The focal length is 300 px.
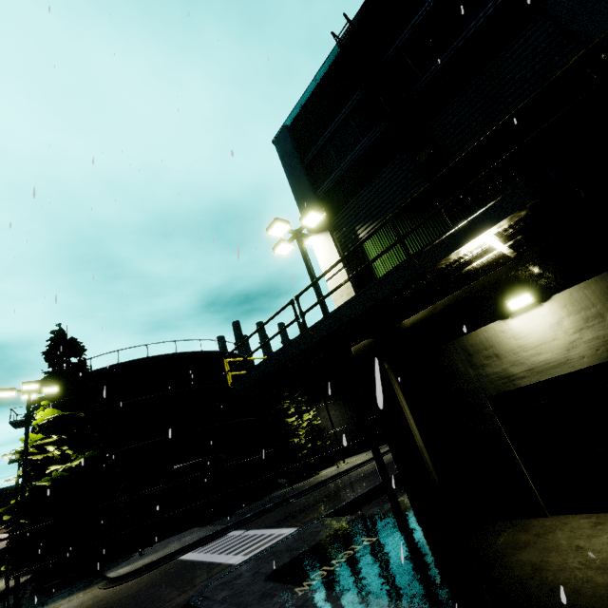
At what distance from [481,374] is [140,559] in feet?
61.2

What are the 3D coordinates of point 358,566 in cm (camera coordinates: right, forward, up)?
(120, 669, -578)

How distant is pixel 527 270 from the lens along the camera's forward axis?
6.59 meters

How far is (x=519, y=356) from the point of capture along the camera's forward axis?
21.7ft

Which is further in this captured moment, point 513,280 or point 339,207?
point 339,207

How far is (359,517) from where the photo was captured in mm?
10195

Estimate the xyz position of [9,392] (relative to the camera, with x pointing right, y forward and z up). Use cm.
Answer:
(-1592, 1641, -479)

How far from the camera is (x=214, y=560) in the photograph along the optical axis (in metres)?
11.9

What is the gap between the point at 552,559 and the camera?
188 inches

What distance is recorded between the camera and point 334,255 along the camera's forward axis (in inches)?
413

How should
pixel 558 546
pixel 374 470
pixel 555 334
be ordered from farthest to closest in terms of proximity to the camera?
pixel 374 470 → pixel 555 334 → pixel 558 546

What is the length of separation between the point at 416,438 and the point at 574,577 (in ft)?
12.7

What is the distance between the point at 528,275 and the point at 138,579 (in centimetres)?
1818

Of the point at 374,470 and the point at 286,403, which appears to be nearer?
the point at 374,470

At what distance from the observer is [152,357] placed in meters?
23.9

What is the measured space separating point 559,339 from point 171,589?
1362cm

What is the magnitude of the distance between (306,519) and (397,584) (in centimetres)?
929

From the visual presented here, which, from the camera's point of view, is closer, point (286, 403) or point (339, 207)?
point (339, 207)

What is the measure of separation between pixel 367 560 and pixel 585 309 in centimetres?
701

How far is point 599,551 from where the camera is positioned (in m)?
4.59

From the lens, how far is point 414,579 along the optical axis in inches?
215

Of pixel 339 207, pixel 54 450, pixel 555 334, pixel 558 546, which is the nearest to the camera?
pixel 558 546

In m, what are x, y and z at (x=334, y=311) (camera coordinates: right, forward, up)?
(0.67, 6.58, -0.15)
